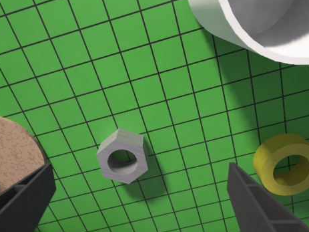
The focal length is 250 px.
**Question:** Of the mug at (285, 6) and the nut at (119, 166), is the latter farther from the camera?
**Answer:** Yes.

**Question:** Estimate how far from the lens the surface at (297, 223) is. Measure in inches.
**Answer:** ~3.3 in.

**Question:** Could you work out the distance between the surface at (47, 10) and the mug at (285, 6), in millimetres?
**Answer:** ~169 mm.

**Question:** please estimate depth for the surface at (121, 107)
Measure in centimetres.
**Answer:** ~21.2 cm.

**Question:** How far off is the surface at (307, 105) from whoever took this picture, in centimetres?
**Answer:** ~21.0 cm.

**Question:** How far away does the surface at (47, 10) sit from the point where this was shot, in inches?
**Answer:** ~7.2 in.

